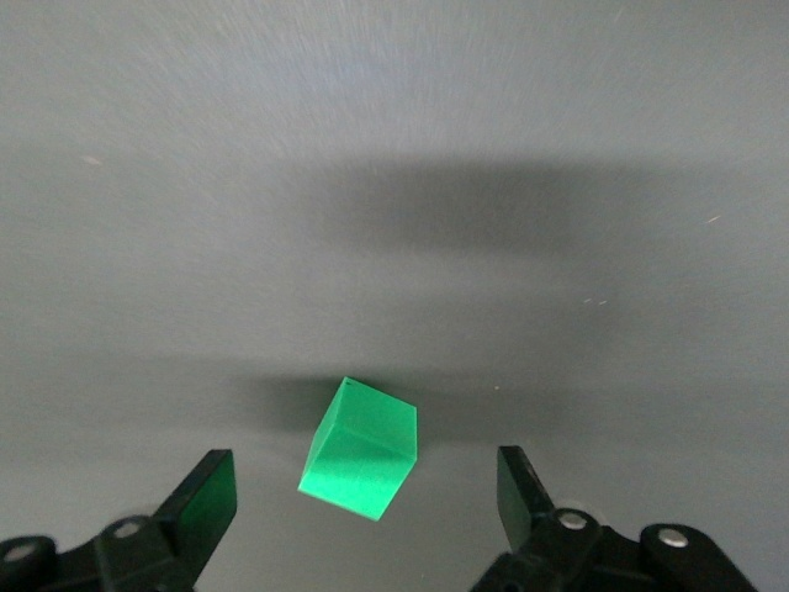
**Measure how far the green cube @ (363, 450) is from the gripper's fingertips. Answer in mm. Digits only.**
12

